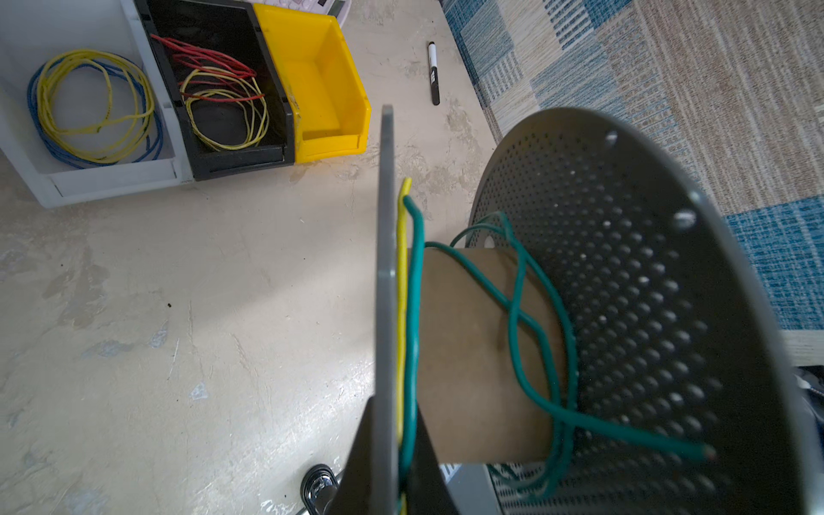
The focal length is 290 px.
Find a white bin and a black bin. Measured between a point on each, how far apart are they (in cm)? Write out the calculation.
White bin: pixel (58, 25), depth ≈ 28.6 cm
Black bin: pixel (219, 25), depth ≈ 35.1 cm
Difference across the image ≈ 13.0 cm
Depth difference = 35.1 − 28.6 = 6.5 cm
Straight-line distance = √(difference across the image² + depth difference²) = √(13.0² + 6.5²) = 14.5 cm
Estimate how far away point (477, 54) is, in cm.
76.2
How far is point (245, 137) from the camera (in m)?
0.40
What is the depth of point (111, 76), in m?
0.33
